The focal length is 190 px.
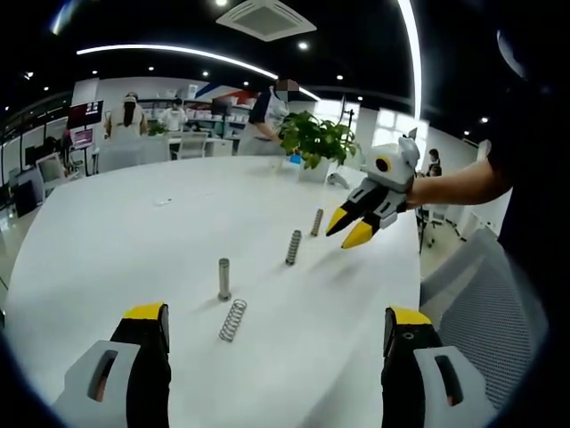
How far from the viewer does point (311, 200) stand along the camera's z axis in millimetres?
602

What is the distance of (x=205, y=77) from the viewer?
370.4 centimetres

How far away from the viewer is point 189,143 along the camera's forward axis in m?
2.421

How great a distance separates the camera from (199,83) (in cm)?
372.3

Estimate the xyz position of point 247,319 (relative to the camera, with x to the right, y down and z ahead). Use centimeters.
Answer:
(-3.8, 11.0, 18.7)

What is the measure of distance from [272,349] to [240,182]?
59.4 centimetres

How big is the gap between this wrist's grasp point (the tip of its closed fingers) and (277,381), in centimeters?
8.8

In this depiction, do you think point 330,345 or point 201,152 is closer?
point 330,345

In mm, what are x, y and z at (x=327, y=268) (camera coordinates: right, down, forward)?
(75, 78, 295)

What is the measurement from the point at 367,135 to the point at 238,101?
3.816m

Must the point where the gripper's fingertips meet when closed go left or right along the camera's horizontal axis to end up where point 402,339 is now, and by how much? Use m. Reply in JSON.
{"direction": "right", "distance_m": 0.053}

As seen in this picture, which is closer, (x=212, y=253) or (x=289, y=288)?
(x=289, y=288)

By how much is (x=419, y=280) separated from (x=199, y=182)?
687 mm

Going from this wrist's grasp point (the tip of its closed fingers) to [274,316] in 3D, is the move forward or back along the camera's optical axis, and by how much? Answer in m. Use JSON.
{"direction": "forward", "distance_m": 0.081}

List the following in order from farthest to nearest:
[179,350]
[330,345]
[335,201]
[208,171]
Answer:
[208,171] > [335,201] > [330,345] > [179,350]

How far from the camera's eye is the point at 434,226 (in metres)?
3.141

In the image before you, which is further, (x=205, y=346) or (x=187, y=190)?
(x=187, y=190)

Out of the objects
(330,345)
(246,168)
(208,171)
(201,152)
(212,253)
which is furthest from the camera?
(201,152)

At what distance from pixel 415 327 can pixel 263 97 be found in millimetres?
1543

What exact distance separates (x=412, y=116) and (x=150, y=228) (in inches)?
218.43

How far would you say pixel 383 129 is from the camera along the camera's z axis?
408.2 centimetres

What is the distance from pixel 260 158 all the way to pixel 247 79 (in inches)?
189.69

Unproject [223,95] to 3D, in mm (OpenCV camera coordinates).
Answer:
(-1670, -3563, 4350)

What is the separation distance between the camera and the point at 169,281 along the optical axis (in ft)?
0.681

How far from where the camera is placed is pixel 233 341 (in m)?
0.158

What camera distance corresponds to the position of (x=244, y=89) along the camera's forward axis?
4.572m

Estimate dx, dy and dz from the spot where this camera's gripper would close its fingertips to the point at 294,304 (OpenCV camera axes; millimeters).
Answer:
(12, 46, 103)
